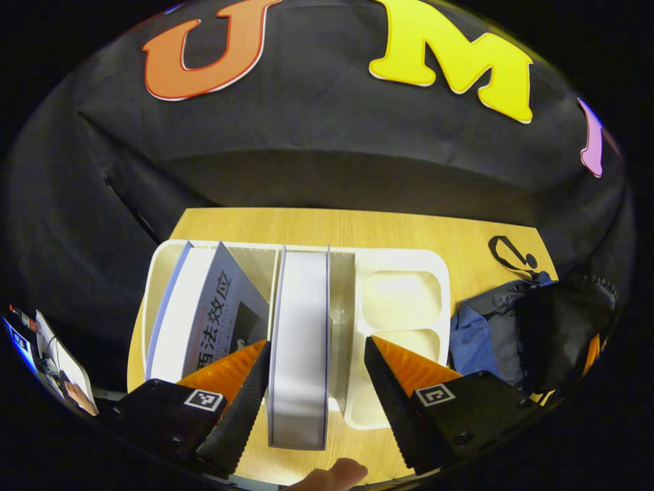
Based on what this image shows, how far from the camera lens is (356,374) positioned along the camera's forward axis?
0.168 meters

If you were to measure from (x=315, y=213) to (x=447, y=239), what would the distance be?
323 millimetres

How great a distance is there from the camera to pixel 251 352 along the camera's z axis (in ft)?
0.389

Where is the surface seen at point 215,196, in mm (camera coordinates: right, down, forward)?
(-270, -137, 472)

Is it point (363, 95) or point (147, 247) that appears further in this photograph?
point (147, 247)

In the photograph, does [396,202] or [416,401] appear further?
[396,202]

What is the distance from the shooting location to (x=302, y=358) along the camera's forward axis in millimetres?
118

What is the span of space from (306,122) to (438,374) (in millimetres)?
401

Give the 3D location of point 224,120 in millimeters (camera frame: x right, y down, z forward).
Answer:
(-182, -259, 302)

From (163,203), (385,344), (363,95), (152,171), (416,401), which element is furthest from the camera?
(163,203)

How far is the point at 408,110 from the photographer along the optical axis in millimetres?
283

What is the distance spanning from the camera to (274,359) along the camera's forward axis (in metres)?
0.118

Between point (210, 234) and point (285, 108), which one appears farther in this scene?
point (210, 234)

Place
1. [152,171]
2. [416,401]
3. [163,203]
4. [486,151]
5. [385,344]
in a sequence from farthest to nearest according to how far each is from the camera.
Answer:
[163,203] → [152,171] → [486,151] → [385,344] → [416,401]

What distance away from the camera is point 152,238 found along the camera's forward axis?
1.931 ft

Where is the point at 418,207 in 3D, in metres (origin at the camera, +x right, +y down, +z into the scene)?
(0.216, -0.102, 0.476)

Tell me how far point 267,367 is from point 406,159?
16.32 inches

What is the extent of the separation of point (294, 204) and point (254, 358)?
1.398ft

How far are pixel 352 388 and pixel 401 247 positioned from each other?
34.7 centimetres

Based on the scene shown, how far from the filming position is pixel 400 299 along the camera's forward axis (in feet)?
0.682

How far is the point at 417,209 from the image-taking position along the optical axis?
48.3 centimetres

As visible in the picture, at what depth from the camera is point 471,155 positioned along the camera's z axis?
33.0 cm

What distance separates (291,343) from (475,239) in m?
0.535
